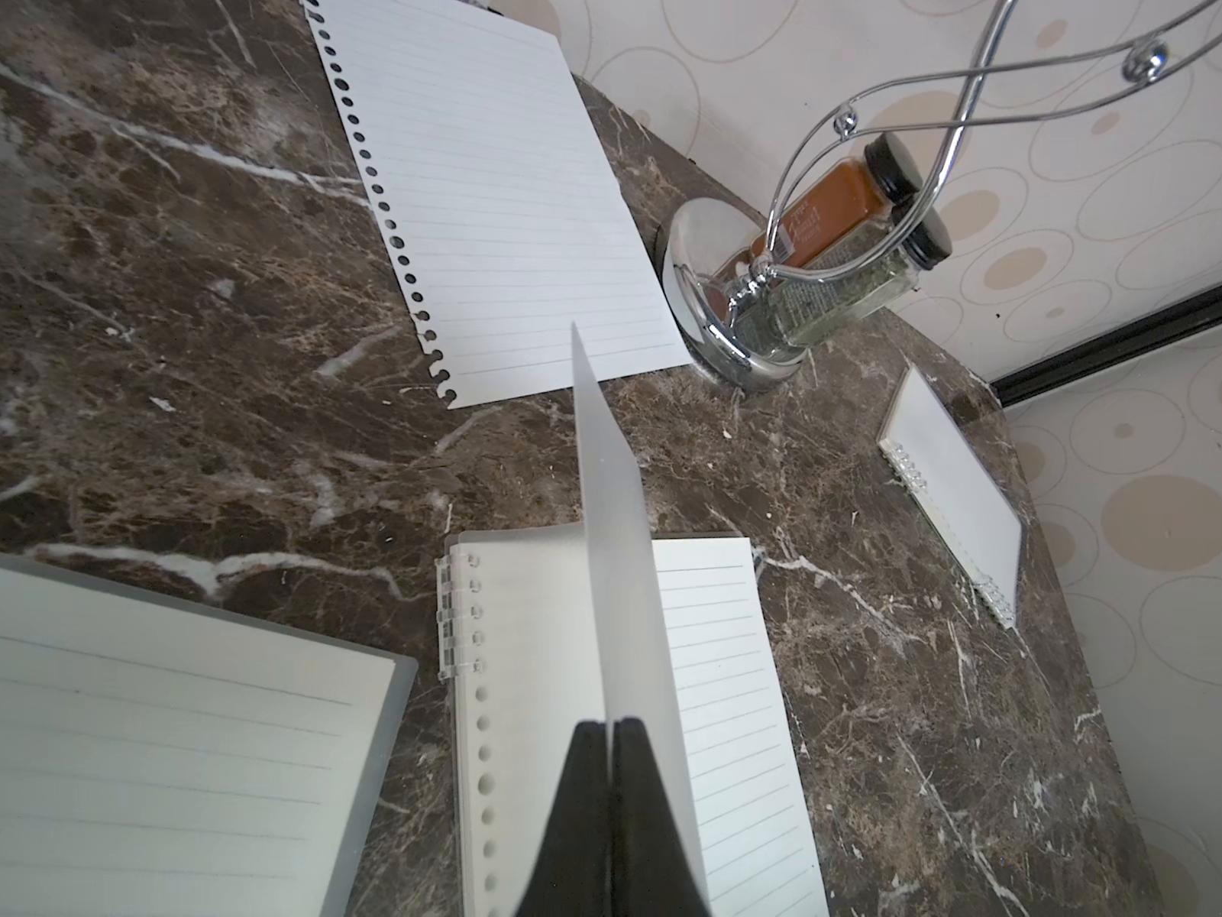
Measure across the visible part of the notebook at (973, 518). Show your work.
True span ≈ 21.7 cm
Opposite edges: (893, 400), (1017, 583)
Span in pixels = √((1017 − 893)² + (583 − 400)²) = 221 px
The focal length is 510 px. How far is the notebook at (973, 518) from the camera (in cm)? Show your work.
Distance from the camera = focal length × true span / span in pixels = 510 × 21.7 / 221 = 50.1 cm
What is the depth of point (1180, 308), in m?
0.605
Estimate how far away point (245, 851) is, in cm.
14.7
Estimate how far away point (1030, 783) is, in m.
0.411
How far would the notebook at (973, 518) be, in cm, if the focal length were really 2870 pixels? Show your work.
Distance from the camera = focal length × true span / span in pixels = 2870 × 21.7 / 221 = 281.8 cm
